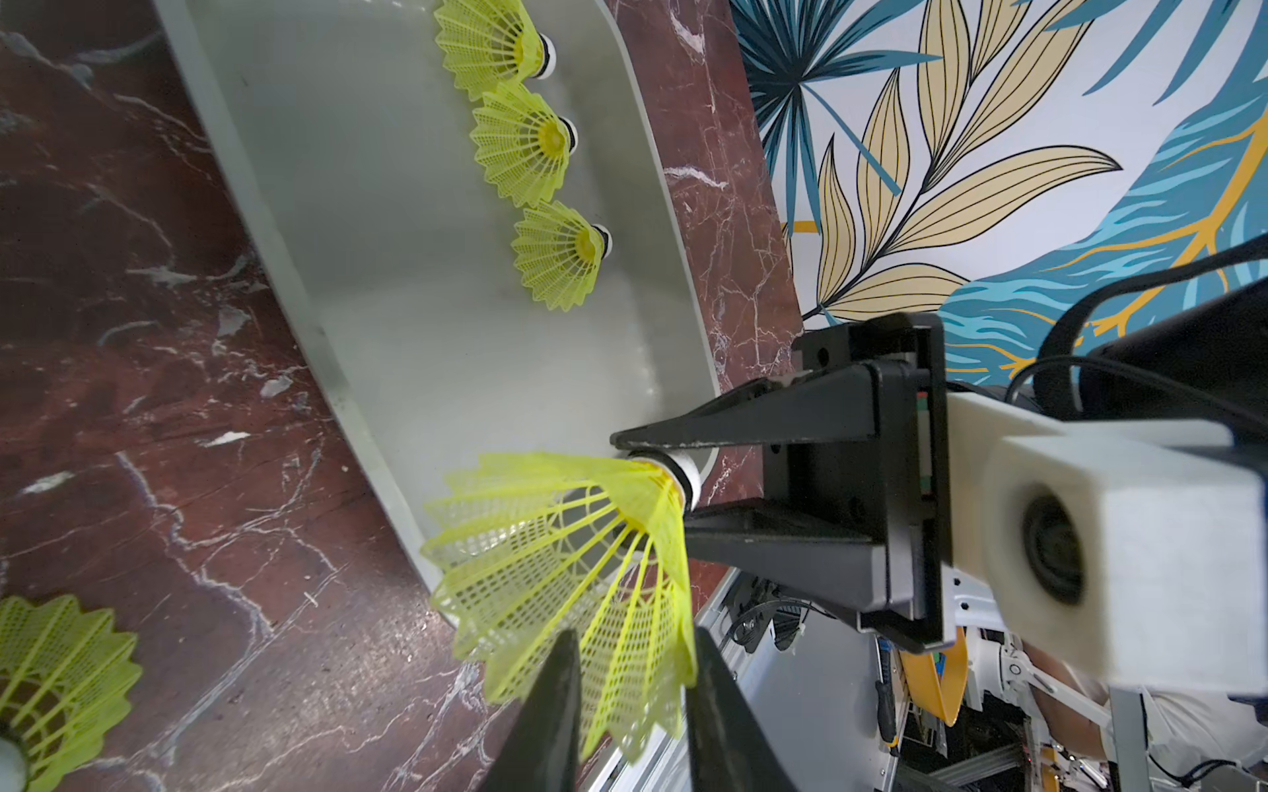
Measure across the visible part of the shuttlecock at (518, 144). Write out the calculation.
Actual span ≈ 6.2 cm
Opposite edges: (493, 184), (546, 102)
Span in pixels = sqrt((546 - 493)^2 + (184 - 102)^2) = 98 px
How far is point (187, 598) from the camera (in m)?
0.183
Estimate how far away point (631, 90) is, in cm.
32.1
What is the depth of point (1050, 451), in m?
0.084
